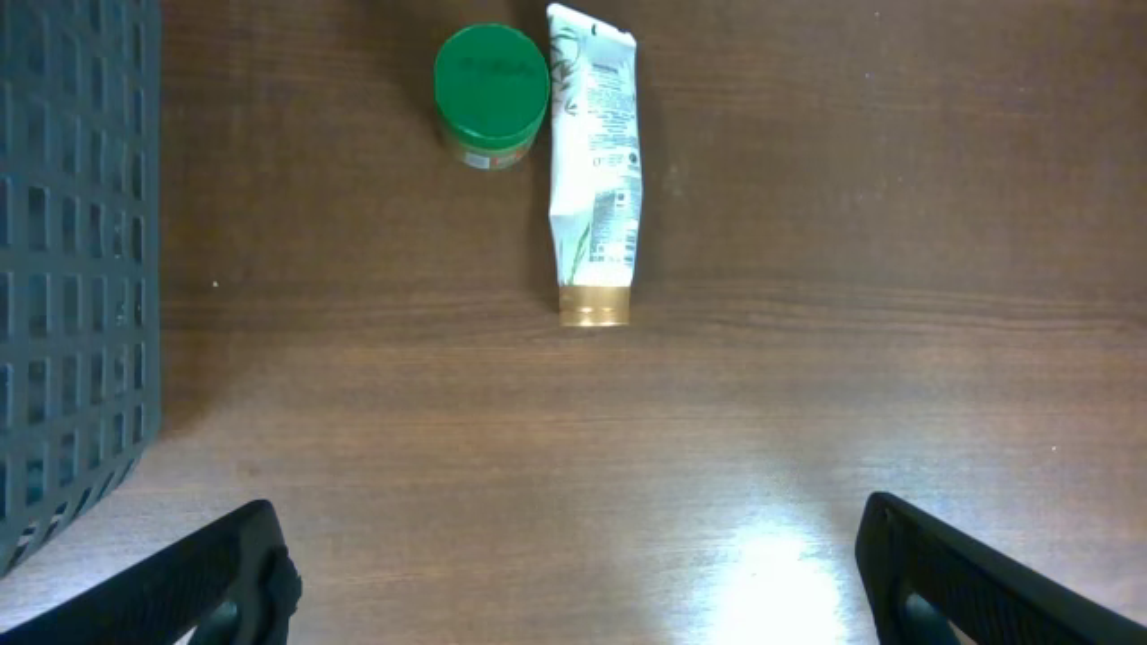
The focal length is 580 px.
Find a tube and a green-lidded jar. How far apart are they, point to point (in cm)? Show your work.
Tube: at (595, 197), depth ≈ 38.6 cm
Green-lidded jar: at (491, 70), depth ≈ 32.8 cm
Offset in the image plane ≈ 8.5 cm
Depth offset = 38.6 - 32.8 = 5.8 cm
Straight-line distance = √(offset in the image plane² + depth offset²) = √(8.5² + 5.8²) = 10.3 cm
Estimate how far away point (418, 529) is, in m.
0.413
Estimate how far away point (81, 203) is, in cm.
28.6
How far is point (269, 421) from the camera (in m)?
0.394
